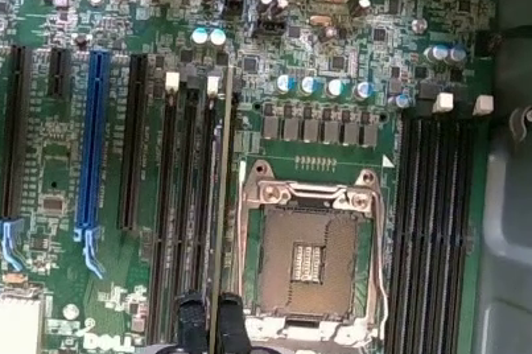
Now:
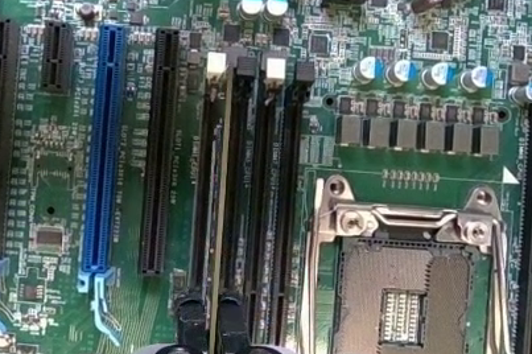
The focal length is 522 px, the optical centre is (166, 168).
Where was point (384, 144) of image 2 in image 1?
[295, 138]
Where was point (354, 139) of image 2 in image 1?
[273, 134]
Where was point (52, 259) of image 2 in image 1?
[54, 220]
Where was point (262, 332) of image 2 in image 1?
[205, 273]
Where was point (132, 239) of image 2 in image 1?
[113, 205]
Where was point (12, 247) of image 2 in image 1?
[25, 211]
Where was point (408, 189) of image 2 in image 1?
[314, 170]
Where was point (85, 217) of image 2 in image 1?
[79, 189]
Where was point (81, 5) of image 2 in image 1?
[76, 35]
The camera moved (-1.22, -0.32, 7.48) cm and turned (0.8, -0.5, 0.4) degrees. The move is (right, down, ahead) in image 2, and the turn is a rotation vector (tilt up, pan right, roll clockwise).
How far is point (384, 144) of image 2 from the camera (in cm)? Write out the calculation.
Same point in image 1: (295, 138)
Lens distortion: small
Corrected for the turn = (295, 138) rotated by (-0.8, 0.5, -0.4) degrees = (300, 144)
Parallax in x = 300 - 384 = -84 px
Pixels from centre = 300 - 166 = 134 px
Depth = (focal length × move right - pixels from centre × move ahead) / parallax = (522 × (-1.22) - 134 × 7.48) / (-84) = (-636.84 - 1002.32) / (-84) = -1639.16 / (-84) = 19.5 cm
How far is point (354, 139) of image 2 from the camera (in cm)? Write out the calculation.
Same point in image 1: (273, 134)
Lens distortion: small
Corrected for the turn = (273, 134) rotated by (-0.8, 0.5, -0.4) degrees = (277, 140)
Parallax in x = 277 - 354 = -77 px
Pixels from centre = 277 - 166 = 111 px
Depth = (focal length × move right - pixels from centre × move ahead) / parallax = (522 × (-1.22) - 111 × 7.48) / (-77) = (-636.84 - 830.28) / (-77) = -1467.12 / (-77) = 19.1 cm
